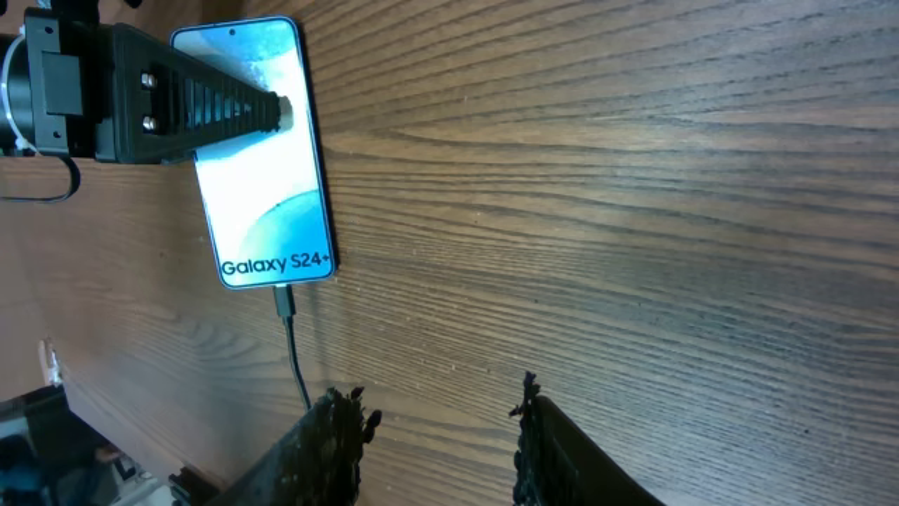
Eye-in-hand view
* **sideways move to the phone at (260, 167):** left by 11.7 centimeters
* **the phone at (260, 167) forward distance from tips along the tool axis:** 20.7 centimeters
